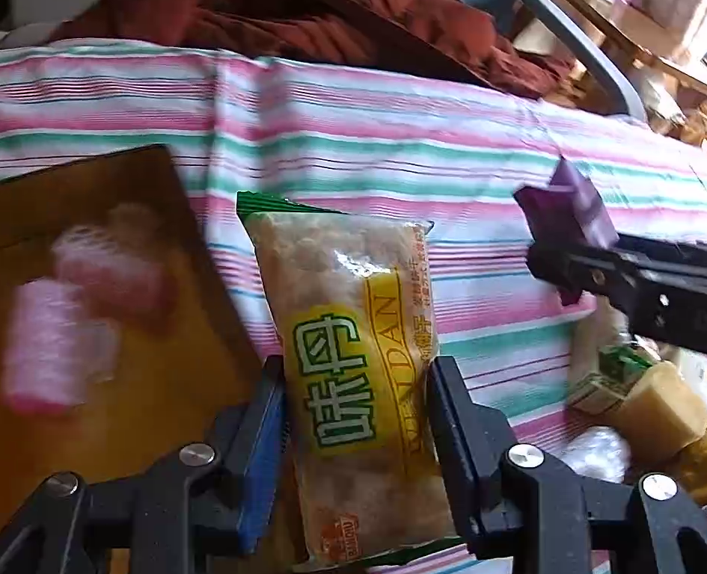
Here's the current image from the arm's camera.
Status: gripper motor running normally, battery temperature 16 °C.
What's the distance from my viewpoint to the point at column 372, row 193? Tell me briefly. Around 33.4 centimetres.
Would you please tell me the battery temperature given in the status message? 16 °C
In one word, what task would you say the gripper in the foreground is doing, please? Grasping
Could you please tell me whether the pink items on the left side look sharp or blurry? Blurry
How do the yellow-and-green label at column 363, row 365 and the point at column 50, row 451 compare, which is closer to the camera? Answer in a sentence. The yellow-and-green label at column 363, row 365 sits closer.
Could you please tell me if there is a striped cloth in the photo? Yes, there is
What's the depth of the point at column 328, row 101 in this frame? Tell me briefly. Looks like 38.2 centimetres.
